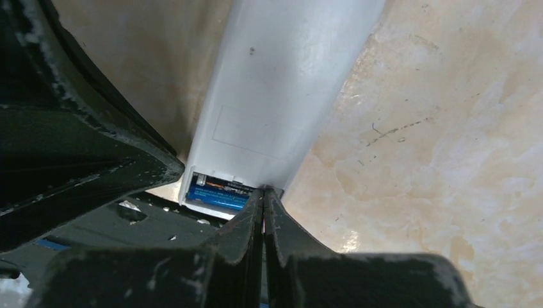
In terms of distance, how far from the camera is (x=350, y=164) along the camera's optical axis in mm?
154

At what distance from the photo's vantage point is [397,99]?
0.440ft

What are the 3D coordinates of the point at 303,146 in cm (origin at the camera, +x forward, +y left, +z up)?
(13.0, -1.5, 0.4)

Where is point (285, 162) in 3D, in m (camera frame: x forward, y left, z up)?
(0.134, -0.007, -0.003)

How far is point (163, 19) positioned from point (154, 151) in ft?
0.187

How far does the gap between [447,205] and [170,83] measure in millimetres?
173

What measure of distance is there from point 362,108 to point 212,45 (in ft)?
0.252

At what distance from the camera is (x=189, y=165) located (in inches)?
5.39

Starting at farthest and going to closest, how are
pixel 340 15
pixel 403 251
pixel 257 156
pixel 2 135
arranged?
1. pixel 403 251
2. pixel 257 156
3. pixel 340 15
4. pixel 2 135

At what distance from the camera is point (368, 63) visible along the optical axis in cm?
12.6

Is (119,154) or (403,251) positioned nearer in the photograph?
(119,154)

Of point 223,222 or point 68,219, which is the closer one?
point 68,219

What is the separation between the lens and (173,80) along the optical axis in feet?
0.430

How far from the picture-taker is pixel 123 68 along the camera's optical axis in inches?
5.06

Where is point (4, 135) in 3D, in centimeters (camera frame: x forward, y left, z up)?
(6.9, 6.8, 0.5)

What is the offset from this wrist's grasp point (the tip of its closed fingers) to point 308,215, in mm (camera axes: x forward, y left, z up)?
(24, -27, -17)

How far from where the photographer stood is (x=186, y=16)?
0.117 m

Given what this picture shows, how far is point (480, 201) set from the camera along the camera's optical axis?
0.545 feet

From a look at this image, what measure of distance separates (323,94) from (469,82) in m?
0.074

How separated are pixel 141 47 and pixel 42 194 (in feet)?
0.237

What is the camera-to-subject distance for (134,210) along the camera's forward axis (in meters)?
0.171

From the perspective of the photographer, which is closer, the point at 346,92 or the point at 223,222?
the point at 346,92

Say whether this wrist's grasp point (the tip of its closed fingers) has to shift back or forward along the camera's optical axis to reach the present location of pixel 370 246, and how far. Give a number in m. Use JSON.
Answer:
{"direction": "forward", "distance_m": 0.038}

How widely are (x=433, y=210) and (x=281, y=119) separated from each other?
0.387ft

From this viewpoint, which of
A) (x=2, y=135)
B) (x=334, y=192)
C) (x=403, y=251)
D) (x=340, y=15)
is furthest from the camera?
(x=403, y=251)

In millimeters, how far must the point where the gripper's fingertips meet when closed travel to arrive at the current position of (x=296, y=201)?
28

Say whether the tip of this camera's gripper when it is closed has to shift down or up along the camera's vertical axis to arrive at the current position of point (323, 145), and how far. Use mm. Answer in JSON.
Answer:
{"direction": "up", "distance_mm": 26}
